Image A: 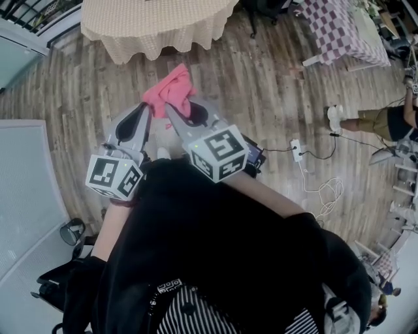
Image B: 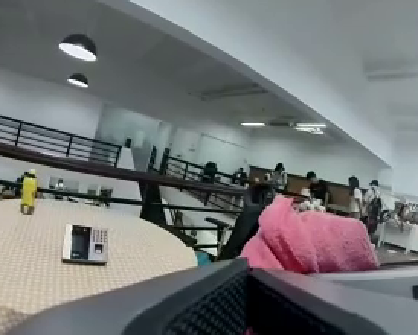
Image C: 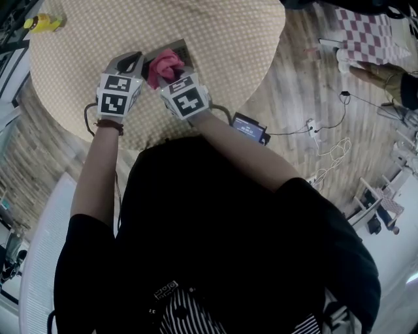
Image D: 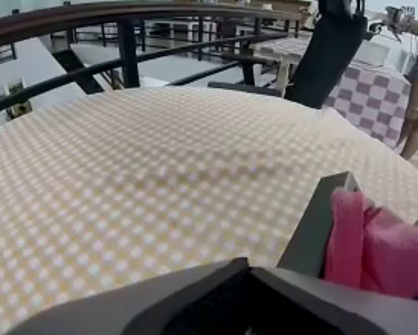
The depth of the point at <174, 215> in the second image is 7.27 metres.
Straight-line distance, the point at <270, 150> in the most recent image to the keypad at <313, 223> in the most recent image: 0.25 metres.
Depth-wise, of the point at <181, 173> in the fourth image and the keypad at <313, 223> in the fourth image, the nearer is the keypad at <313, 223> in the fourth image.
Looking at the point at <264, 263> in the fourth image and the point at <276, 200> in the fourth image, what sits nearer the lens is the point at <264, 263> in the fourth image.
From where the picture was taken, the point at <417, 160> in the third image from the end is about 4.91 metres away.
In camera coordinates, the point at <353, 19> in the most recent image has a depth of 0.64 metres.
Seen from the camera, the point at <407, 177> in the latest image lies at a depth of 0.34 metres.
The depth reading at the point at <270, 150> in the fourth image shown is 0.39 metres.
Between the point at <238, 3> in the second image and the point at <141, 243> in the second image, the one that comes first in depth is the point at <141, 243> in the second image.
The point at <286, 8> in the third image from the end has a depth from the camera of 2.58 metres.
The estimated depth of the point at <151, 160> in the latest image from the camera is 0.37 metres.
